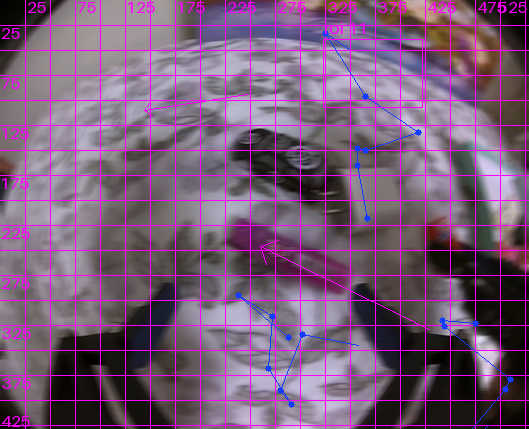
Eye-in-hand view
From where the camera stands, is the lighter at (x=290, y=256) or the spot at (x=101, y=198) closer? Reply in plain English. The closer one is the lighter at (x=290, y=256).
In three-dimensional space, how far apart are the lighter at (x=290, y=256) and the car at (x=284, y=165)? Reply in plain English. Around 0.057 m, point to point.
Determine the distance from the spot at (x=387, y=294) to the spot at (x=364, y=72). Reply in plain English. Just about 0.268 m.
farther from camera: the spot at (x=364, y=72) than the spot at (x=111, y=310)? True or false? true
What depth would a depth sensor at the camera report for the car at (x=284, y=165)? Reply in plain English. 0.122 m or so.
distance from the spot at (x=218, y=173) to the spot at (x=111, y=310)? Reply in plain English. They're about 0.141 m apart.
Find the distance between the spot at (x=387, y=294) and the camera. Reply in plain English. 0.123 m from the camera.
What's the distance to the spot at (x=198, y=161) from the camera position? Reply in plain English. It's about 0.141 m away.
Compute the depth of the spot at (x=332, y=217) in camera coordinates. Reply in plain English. It's roughly 0.136 m from the lens.
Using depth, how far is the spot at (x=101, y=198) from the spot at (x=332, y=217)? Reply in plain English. Roughly 0.199 m.
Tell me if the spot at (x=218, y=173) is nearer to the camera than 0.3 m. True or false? true
